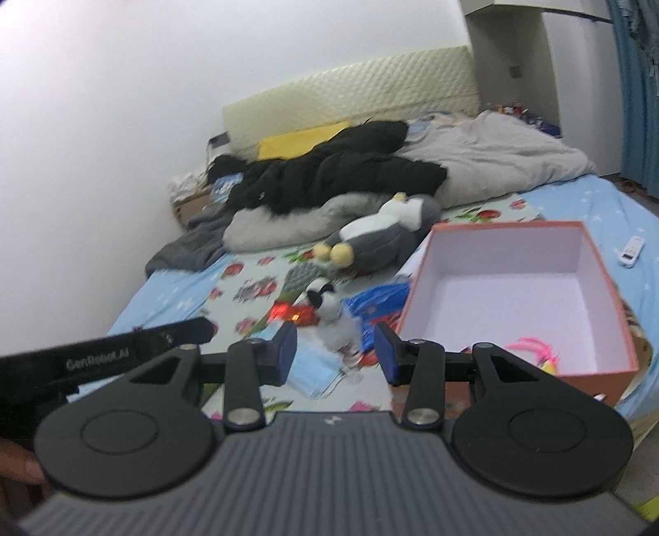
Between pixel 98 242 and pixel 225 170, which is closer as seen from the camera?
pixel 98 242

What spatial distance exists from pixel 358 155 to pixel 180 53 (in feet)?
6.57

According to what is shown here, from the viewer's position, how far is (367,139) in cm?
104.4

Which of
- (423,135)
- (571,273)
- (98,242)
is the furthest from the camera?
(98,242)

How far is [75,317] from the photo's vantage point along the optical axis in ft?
3.60

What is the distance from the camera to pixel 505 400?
0.199 ft

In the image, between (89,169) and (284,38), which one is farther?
(284,38)

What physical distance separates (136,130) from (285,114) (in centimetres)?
103.5

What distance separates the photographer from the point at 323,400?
1.449 feet

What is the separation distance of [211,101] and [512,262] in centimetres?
226.6

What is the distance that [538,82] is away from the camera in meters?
1.49

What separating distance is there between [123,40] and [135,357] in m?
2.36

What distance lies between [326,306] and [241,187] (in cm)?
83.5

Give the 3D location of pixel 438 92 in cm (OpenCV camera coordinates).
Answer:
(70.9, -111.3, 178.2)

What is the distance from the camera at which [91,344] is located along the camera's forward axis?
0.10m

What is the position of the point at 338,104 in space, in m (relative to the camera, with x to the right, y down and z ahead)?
(0.026, -1.034, 1.904)

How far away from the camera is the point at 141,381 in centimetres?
7.2

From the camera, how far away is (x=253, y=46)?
176.1cm

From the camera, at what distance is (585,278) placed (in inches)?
16.11

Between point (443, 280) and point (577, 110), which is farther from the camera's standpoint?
point (577, 110)

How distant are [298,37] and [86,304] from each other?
2.12 meters

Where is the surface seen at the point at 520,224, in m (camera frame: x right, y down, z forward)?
(0.341, -0.059, 0.486)

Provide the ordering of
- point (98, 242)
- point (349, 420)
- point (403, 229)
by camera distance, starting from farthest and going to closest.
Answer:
point (98, 242), point (403, 229), point (349, 420)
